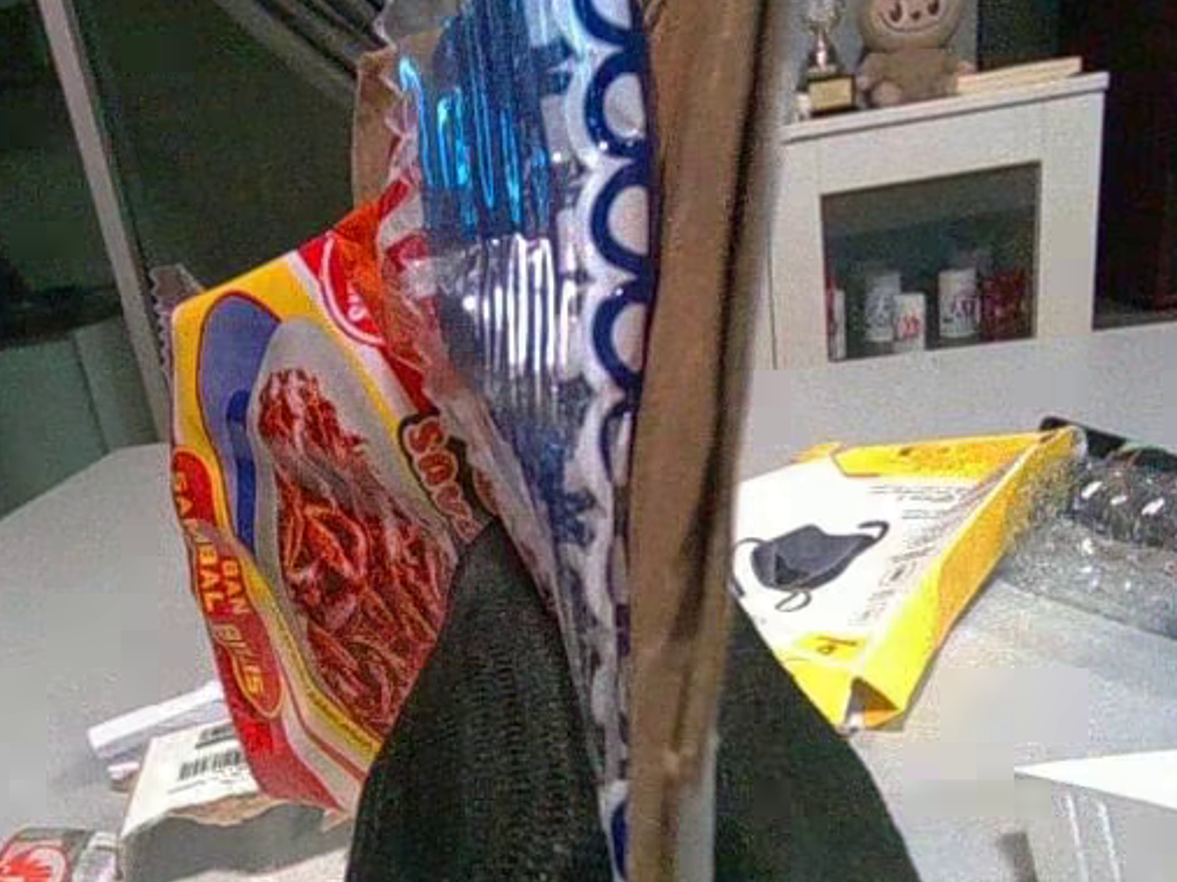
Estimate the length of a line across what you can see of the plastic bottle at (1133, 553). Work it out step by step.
True size ≈ 5.5 cm
Endpoints: (1117, 620), (1154, 471)
Apparent size = √((1154 − 1117)² + (620 − 471)²) = 154 px
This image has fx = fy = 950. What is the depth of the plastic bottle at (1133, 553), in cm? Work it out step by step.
Depth = focal length × true size ÷ apparent size = 950 × 5.5 ÷ 154 = 33.9 cm
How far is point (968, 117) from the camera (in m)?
1.015
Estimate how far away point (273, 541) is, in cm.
15.6
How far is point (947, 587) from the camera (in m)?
0.323
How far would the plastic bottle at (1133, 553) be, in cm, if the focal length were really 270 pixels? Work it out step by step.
Depth = focal length × true size ÷ apparent size = 270 × 5.5 ÷ 154 = 9.6 cm
